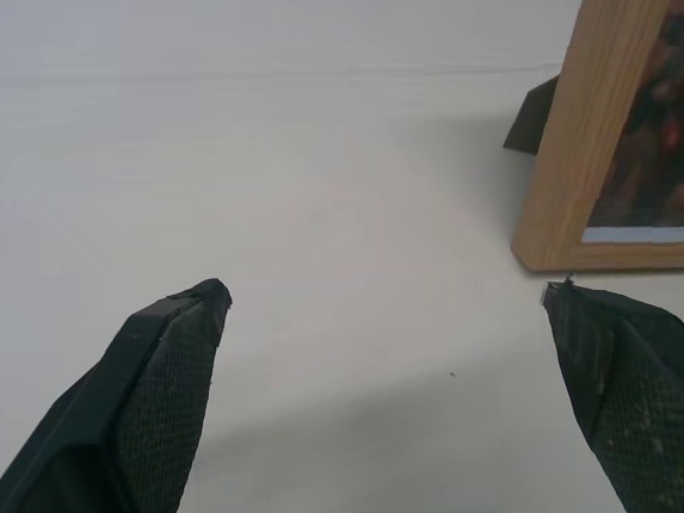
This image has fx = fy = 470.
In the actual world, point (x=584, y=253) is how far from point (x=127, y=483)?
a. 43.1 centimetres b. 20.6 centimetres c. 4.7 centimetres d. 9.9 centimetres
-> b
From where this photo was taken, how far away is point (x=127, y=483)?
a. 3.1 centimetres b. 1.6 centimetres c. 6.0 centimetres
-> c
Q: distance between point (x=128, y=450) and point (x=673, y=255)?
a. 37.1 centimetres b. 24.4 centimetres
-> b
